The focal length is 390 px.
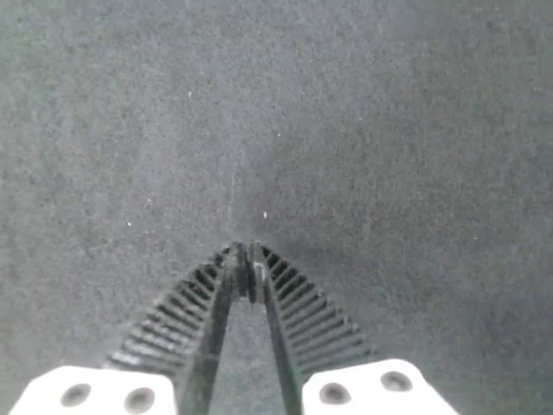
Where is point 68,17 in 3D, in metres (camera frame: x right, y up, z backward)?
(-0.069, 0.062, -0.134)

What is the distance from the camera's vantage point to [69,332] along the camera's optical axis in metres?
0.142

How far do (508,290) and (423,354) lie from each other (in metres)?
0.034

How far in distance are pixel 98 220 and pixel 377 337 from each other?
0.104 meters

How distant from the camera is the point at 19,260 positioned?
14.1 cm

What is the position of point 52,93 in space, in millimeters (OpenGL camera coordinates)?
(-76, 37, -136)

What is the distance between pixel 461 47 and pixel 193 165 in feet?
0.309

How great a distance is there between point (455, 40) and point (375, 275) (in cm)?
7.9

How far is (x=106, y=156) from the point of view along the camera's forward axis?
0.446 ft

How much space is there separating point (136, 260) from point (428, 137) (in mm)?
107

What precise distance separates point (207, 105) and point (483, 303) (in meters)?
0.112

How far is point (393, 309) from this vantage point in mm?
131

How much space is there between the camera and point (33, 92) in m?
0.137

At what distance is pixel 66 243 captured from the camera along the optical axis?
0.139 m

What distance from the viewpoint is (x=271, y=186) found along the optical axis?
13.2 cm

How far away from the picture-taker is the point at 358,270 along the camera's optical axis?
0.131 metres

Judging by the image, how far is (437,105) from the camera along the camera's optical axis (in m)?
0.126

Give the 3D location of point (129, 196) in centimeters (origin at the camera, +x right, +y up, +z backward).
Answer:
(-4.9, 0.2, -13.6)
